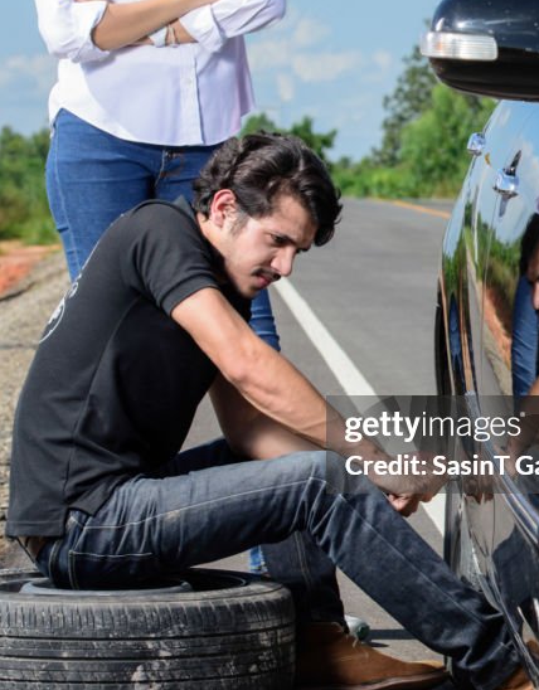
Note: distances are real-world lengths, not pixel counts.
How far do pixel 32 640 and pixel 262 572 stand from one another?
4.60 ft

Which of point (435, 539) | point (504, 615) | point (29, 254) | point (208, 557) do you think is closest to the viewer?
point (504, 615)

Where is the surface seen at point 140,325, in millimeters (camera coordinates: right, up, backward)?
(-301, 46, -9150)

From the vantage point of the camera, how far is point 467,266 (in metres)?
8.73

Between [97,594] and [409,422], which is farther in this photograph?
[409,422]

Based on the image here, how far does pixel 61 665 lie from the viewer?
842cm

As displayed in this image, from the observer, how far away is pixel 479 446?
796 cm

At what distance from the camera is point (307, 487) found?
884cm

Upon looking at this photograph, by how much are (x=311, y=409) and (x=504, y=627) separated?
71 cm

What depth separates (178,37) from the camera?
1034cm

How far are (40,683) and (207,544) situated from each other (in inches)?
28.9

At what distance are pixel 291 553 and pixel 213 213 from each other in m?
0.86

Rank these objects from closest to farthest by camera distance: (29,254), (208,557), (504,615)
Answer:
(504,615), (208,557), (29,254)

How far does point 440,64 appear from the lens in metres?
6.43

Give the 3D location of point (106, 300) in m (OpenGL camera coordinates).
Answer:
(-0.38, 0.10, -9.13)

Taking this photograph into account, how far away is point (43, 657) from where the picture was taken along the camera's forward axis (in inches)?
332

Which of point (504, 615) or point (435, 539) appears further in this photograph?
point (435, 539)

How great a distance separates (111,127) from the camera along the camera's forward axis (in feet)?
33.6

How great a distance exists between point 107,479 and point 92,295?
43cm

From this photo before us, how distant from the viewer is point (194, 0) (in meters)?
10.3

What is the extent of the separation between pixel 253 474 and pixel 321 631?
414 mm

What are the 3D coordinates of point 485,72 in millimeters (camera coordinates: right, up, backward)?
(348, 439, -6289)

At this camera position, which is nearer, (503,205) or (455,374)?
(503,205)
